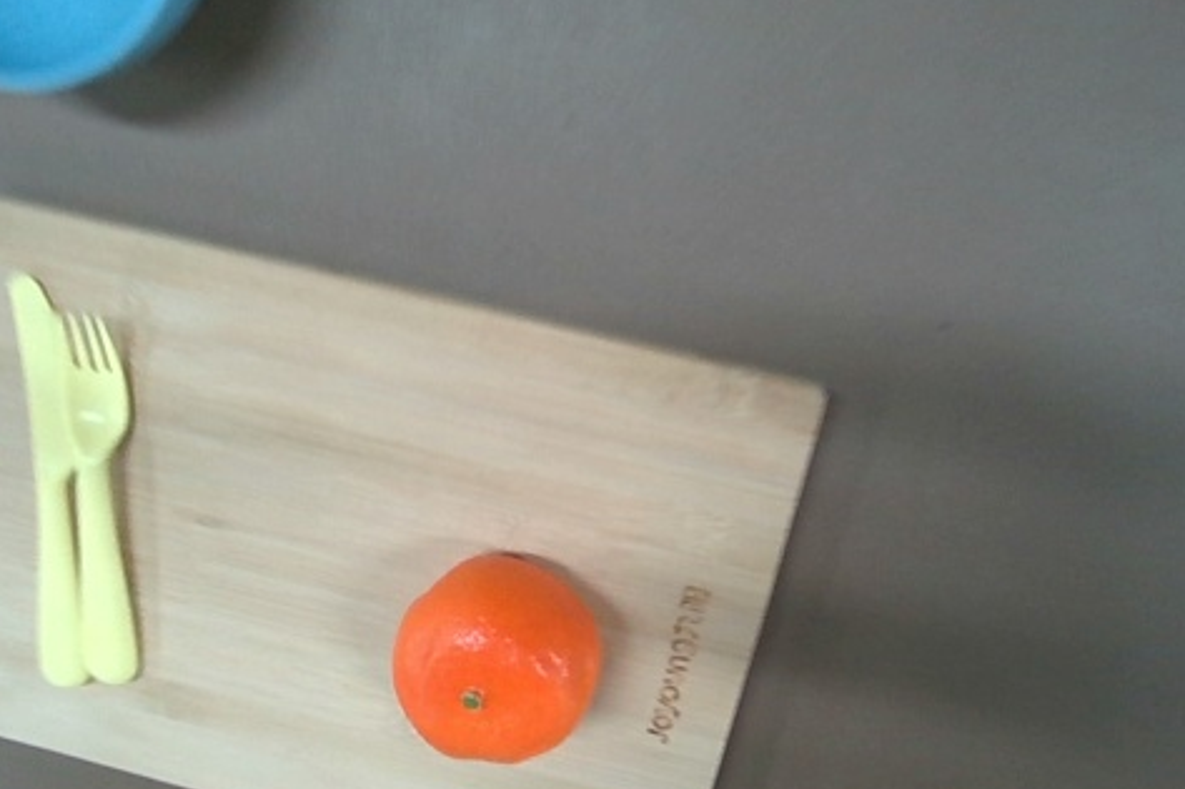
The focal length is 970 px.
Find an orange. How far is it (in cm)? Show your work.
Pixel: (497, 649)
Endpoints: (423, 736), (572, 587)
Apparent span = sqrt((572 - 423)^2 + (736 - 587)^2) = 211 px
True span ≈ 7.6 cm
Distance from the camera = focal length * true span / apparent span = 970 * 7.6 / 211 = 34.9 cm
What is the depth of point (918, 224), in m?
0.335
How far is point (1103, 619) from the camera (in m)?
0.370
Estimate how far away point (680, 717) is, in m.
0.396
